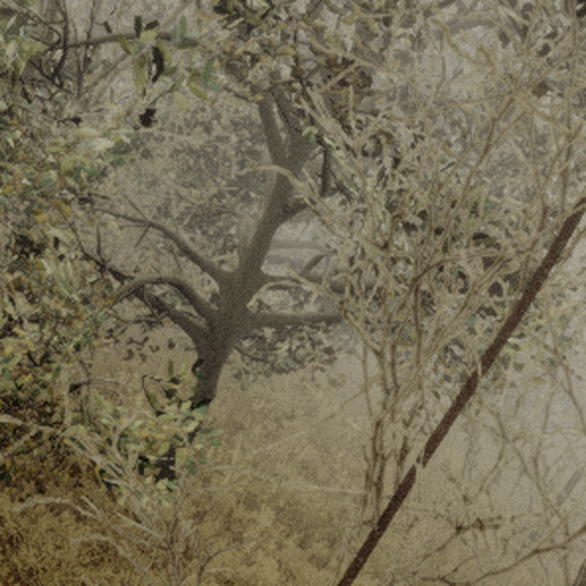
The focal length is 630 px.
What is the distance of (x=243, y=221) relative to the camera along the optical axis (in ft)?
29.8

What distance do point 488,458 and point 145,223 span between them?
12128mm

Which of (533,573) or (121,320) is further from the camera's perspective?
(533,573)

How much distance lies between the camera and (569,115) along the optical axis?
339 centimetres

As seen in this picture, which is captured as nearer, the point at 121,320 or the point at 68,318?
the point at 68,318

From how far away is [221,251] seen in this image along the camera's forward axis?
11617 mm

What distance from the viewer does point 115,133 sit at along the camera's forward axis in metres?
4.50

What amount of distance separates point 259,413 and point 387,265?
9.68 meters

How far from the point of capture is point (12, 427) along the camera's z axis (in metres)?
4.86

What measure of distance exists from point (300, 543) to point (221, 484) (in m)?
1.63

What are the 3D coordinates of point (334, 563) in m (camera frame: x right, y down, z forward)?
(0.56, 3.67, 7.98)

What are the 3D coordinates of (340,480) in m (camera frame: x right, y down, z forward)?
(0.82, 3.30, 10.56)

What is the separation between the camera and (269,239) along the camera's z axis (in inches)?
326

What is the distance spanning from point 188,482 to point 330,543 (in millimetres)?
6706

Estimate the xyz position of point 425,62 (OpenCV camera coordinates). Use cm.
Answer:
(315, -528, 1660)

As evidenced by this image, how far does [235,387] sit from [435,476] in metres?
4.70

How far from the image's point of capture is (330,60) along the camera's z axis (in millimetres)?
4931

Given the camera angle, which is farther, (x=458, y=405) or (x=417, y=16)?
(x=417, y=16)

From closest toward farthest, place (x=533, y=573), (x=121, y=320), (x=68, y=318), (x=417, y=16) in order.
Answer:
(x=417, y=16)
(x=68, y=318)
(x=121, y=320)
(x=533, y=573)

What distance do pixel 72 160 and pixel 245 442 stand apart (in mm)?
7038

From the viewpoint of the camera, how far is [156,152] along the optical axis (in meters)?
9.68

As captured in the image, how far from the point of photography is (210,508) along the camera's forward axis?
26.7ft

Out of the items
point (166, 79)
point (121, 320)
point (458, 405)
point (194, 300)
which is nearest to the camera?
point (458, 405)
